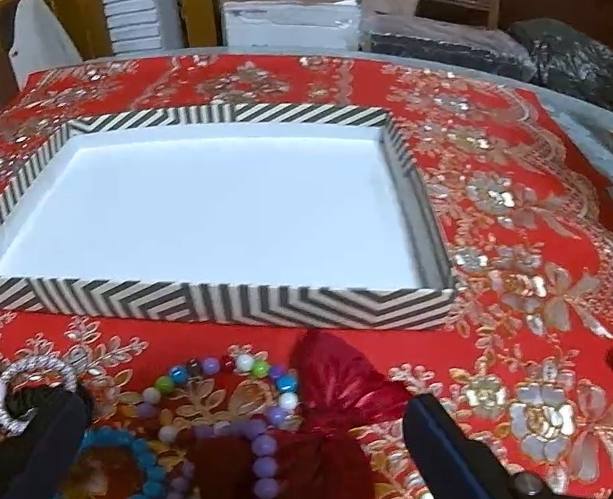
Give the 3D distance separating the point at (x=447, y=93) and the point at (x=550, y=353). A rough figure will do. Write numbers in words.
forty-one centimetres

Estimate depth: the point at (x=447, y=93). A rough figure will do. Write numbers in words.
fifty-two centimetres

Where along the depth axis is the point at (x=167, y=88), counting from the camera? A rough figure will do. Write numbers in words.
fifty-one centimetres

